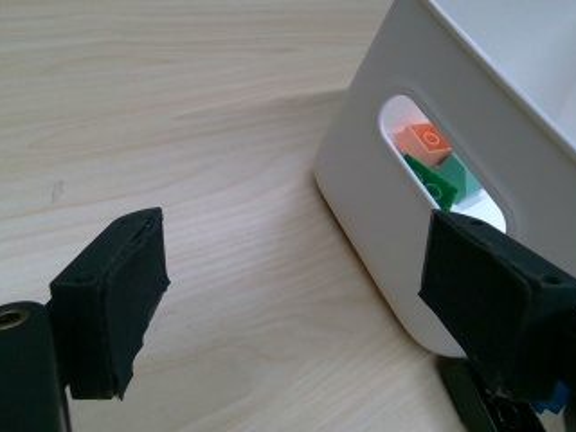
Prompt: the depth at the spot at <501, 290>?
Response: Depth: 7.7 cm.

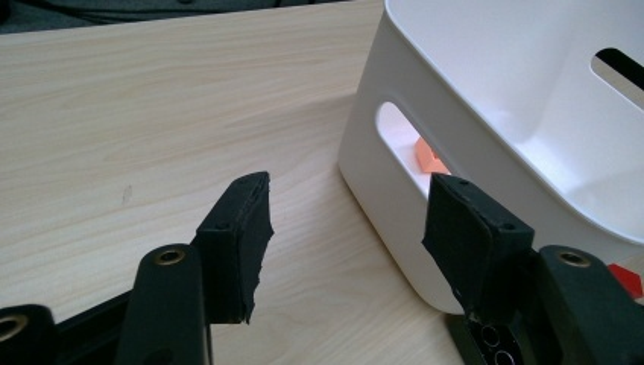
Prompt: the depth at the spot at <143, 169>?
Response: Depth: 26.0 cm.

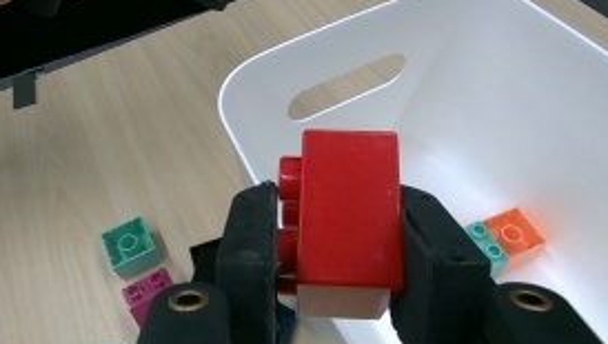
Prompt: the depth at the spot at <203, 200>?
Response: Depth: 37.7 cm.

